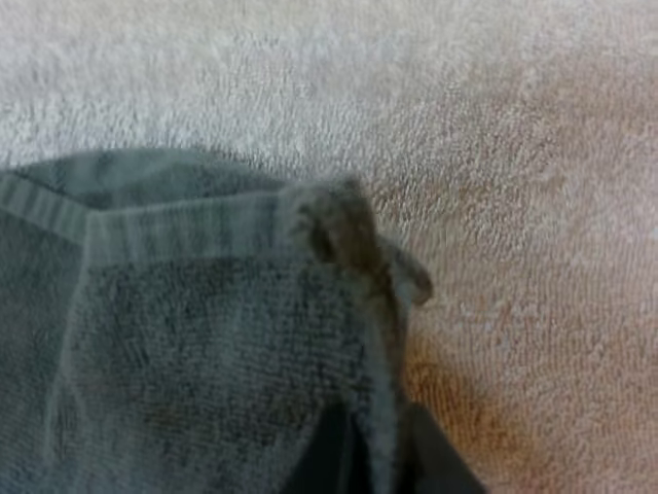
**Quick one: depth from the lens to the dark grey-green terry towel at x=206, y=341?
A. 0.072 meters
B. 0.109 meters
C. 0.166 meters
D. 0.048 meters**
C

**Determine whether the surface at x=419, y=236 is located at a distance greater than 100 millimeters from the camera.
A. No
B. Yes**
B

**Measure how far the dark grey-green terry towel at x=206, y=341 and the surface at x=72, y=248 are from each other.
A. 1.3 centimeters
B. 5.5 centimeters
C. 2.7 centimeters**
B

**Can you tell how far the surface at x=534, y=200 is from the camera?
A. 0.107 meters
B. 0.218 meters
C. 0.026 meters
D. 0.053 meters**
B

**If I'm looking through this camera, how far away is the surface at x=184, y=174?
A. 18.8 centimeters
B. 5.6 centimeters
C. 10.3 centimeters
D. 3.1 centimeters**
A

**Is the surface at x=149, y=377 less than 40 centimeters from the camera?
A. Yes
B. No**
A

